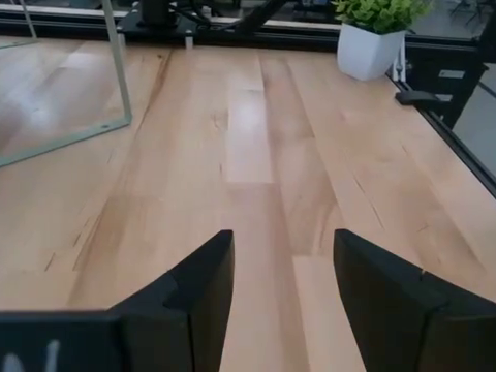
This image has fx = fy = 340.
1. Suppose a toy car drives from the white pot seen at (369, 50) straight to the photo's left side. Does it have to cross the middle of the photo?
yes
2. For the potted plant to come early in a sideways sweep across the picture, which side should the sweep start on, right or left?
right
